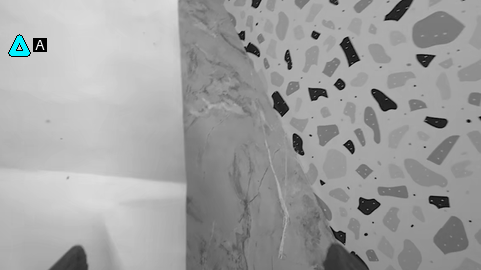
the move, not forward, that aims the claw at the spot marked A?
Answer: 0.062 m left / 0.059 m up
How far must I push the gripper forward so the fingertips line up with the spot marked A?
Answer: 0.033 m
